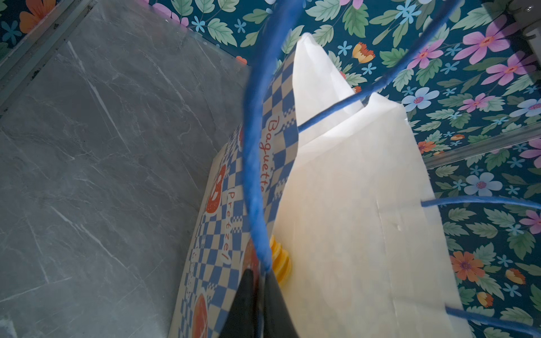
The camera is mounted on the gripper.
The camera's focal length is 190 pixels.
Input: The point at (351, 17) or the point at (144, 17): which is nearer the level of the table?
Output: point at (144, 17)
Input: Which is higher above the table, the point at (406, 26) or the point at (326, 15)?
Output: point at (406, 26)
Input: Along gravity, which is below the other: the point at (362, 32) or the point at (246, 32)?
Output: point at (246, 32)
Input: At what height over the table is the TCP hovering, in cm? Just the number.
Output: 24.9
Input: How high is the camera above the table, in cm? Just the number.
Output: 34.3
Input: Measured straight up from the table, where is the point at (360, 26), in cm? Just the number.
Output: 20.8
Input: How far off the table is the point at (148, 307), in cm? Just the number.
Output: 0.0
